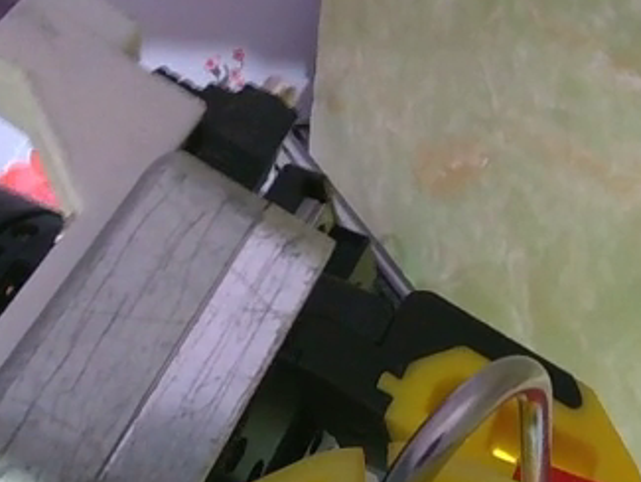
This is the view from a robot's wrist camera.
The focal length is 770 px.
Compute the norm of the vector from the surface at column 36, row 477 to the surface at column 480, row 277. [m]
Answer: approximately 0.372 m
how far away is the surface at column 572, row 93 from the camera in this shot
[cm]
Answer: approximately 33.8 cm
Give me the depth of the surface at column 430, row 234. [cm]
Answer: approximately 48.6 cm
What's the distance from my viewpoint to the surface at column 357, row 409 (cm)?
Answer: approximately 14.0 cm
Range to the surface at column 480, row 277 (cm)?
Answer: approximately 43.1 cm
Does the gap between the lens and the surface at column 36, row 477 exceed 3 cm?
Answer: yes
